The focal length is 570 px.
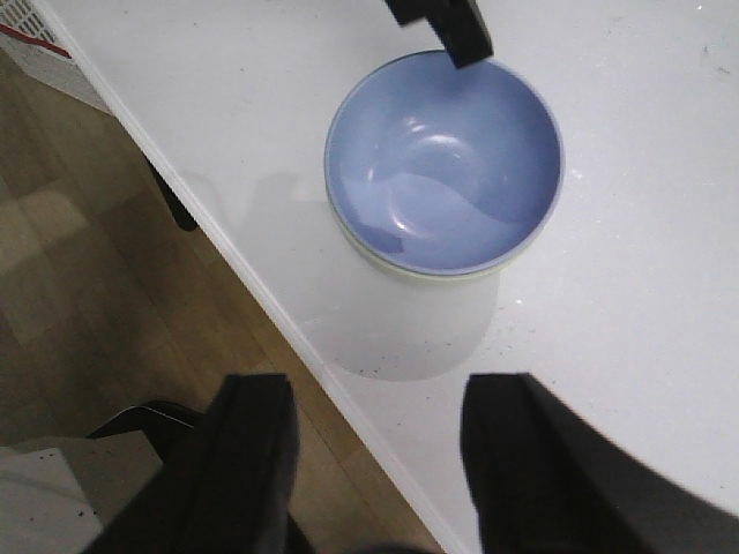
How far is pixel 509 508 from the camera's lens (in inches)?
3.19

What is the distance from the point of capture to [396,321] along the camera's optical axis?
1.179 ft

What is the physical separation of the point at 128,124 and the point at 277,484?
1.283ft

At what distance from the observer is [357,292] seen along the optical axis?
36.7cm

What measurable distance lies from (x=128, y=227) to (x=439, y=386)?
3.433 feet

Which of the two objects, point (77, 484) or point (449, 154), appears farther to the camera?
point (77, 484)

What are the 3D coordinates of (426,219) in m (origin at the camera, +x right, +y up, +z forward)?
(0.040, 0.029, 0.369)

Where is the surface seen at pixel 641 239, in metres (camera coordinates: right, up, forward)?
(0.186, 0.016, 0.386)

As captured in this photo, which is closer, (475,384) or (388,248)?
(475,384)

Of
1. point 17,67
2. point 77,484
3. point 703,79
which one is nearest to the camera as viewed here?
point 703,79

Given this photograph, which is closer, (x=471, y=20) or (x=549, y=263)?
(x=471, y=20)

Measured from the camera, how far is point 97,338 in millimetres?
1120

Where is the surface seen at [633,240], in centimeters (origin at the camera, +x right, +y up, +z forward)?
(18.0, 1.6, 38.6)

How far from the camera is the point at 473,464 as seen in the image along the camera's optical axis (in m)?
0.10

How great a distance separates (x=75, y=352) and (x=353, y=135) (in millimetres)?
974

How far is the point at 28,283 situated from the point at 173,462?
1267mm

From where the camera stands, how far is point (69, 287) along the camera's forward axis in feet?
3.82

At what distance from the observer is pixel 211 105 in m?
0.43

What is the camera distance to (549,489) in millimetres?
83

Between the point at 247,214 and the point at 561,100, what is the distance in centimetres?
25.1

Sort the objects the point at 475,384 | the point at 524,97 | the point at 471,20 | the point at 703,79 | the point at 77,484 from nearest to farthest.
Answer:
the point at 475,384 → the point at 471,20 → the point at 524,97 → the point at 703,79 → the point at 77,484

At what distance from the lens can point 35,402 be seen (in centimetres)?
106.7

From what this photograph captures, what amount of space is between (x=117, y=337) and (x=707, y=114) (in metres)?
1.05
